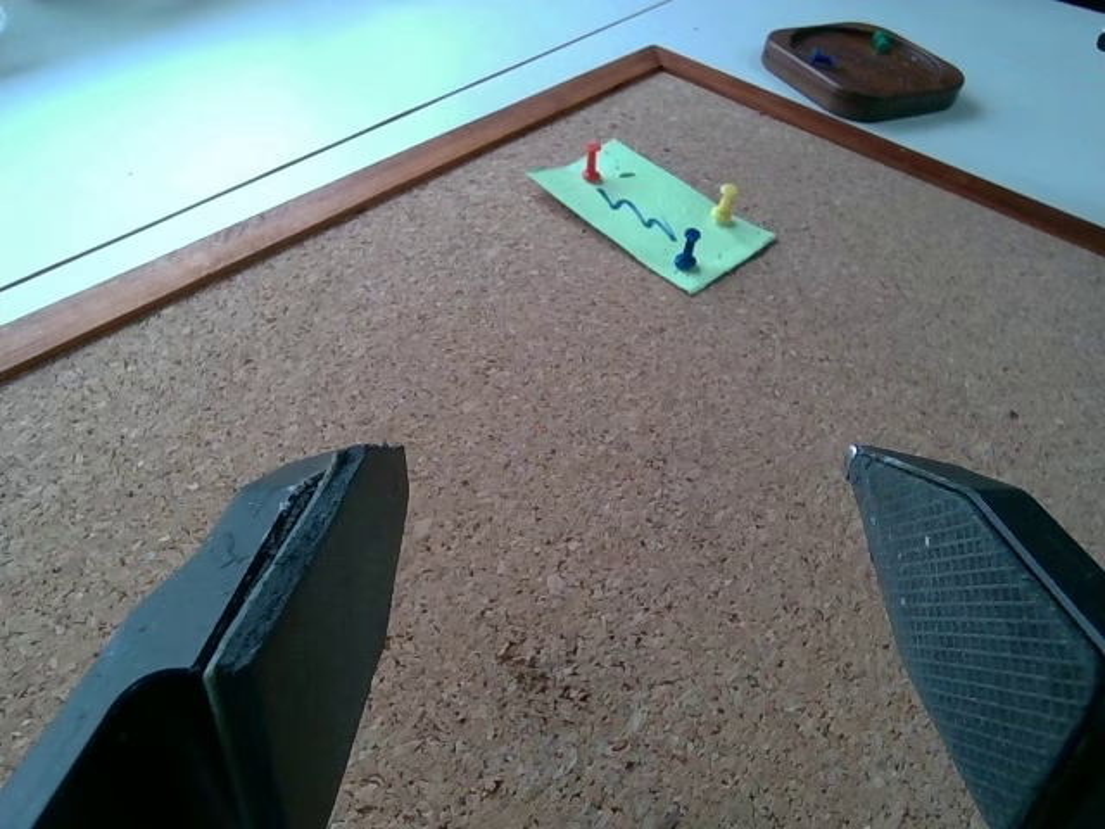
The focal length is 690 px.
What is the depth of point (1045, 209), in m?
0.279
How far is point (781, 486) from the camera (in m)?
0.176
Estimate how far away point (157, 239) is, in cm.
24.0
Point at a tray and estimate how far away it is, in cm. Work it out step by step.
Position in the image: (862, 69)
Endpoints: (771, 31), (944, 110)
Apparent span = sqrt((944 - 771)^2 + (110 - 31)^2) = 190 px
True span: about 10.3 cm
Depth = focal length * true span / apparent span = 690 * 10.3 / 190 = 37.4 cm
